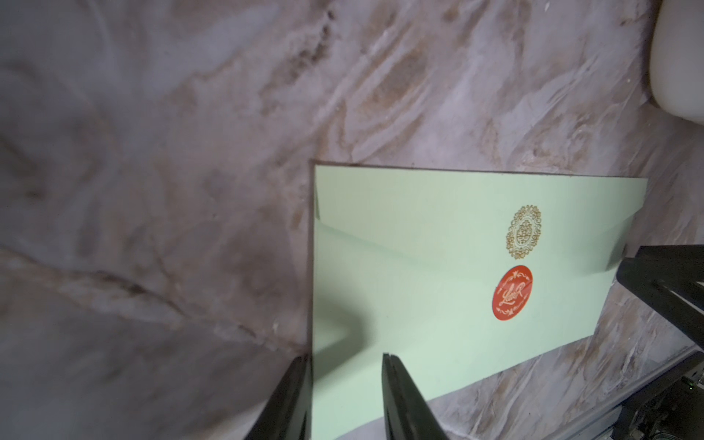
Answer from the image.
Would a gripper nudging the red seal at pixel (514,288) straight to the image's closest side edge push it left or right? Answer: right
Is 'go left' good advice for getting the gripper to the gold seal at pixel (524,231), judging by the camera view? Answer: no
Pulling the gold seal at pixel (524,231) to centre it in the picture: is the trailing edge its right or left side? Answer: right
